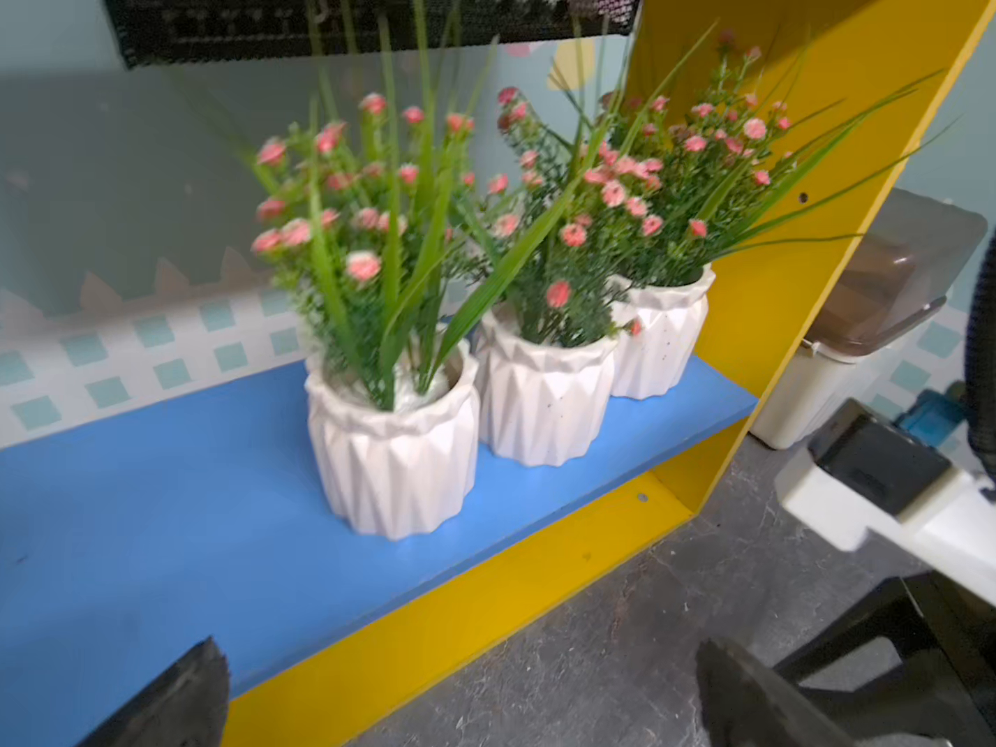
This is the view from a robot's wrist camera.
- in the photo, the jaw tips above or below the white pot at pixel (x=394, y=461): below
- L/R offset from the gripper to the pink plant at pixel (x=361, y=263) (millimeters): left 33
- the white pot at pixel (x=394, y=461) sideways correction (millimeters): left 30
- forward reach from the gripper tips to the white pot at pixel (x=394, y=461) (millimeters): 121
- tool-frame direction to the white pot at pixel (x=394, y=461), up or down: down
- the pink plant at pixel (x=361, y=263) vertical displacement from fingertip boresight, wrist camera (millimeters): up 57
